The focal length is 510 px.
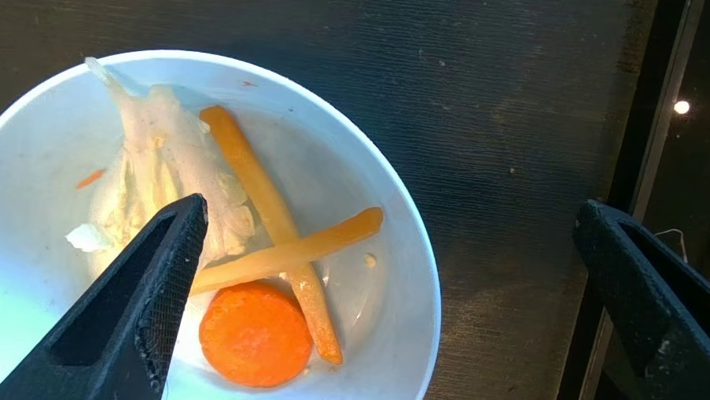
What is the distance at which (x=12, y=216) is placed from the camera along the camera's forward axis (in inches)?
5.64

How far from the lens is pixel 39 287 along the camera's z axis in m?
0.153

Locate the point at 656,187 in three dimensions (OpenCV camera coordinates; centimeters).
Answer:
(9.2, -0.4, 15.4)

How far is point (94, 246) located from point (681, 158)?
0.603ft

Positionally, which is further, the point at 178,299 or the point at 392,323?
the point at 392,323

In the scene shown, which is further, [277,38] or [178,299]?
[277,38]

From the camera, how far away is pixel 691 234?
15.7cm

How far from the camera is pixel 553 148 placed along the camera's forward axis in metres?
0.153

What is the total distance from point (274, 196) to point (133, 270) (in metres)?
0.066

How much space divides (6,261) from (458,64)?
14.2 cm

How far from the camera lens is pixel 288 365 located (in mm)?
162

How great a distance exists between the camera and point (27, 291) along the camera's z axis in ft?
0.490

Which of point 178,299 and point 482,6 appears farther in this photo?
point 482,6

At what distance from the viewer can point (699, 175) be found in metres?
0.153

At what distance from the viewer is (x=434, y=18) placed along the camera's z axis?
0.149 metres

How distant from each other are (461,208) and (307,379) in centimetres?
7.4

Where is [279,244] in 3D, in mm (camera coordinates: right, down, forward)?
(-22, 13, 152)
